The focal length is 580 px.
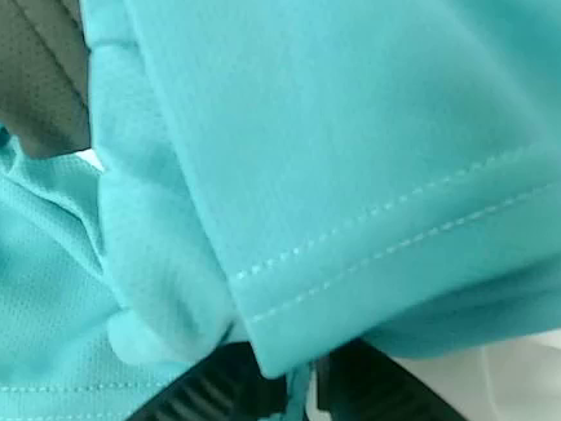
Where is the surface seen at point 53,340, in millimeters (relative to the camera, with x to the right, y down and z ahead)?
(-55, 31, 144)

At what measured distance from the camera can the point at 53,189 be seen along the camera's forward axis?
5.82 inches

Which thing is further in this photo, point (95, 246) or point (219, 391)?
point (95, 246)

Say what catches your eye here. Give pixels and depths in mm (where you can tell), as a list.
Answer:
- teal shirt [397, 122]
- white shirt [552, 399]: 127 mm

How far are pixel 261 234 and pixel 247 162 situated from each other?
1.2 centimetres

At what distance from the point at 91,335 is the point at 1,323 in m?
0.022

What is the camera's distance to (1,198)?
154mm

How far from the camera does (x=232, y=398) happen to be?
0.103m

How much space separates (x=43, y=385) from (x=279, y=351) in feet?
0.235

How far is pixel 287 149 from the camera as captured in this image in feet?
0.319

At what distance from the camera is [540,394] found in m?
0.127

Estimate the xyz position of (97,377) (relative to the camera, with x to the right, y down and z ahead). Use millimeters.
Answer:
(-43, 40, 140)

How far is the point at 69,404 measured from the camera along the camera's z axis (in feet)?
0.455

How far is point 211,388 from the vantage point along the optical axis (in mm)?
105

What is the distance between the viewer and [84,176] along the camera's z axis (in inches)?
5.92
